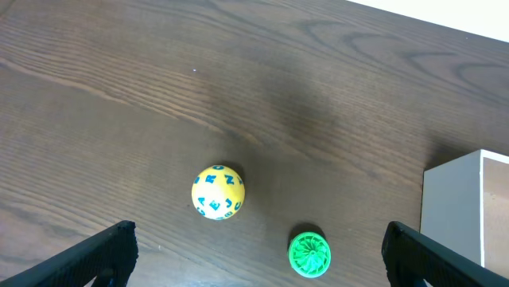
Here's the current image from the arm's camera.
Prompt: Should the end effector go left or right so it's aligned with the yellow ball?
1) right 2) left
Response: 2

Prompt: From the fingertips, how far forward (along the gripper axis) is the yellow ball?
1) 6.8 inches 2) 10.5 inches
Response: 1

